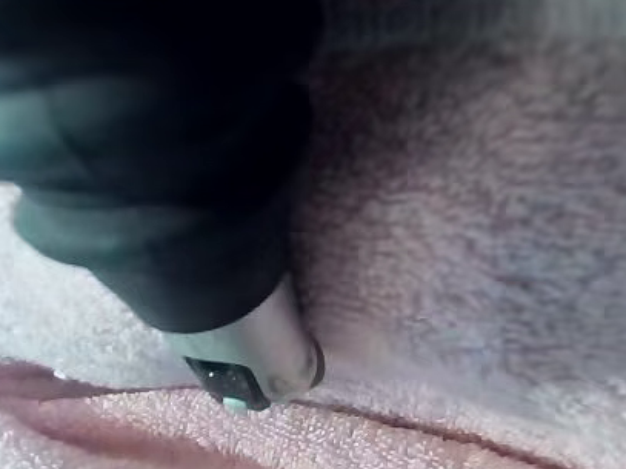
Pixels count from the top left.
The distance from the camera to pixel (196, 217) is 69 millimeters.
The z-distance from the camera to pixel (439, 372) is 101 millimeters.
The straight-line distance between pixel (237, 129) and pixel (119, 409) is 96 millimeters.
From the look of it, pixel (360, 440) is 115 millimeters from the camera.
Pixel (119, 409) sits 123 millimeters from the camera.
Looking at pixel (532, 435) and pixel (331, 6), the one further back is pixel (532, 435).
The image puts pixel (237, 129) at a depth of 64 millimeters.
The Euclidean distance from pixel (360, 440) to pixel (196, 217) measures 78 millimeters.
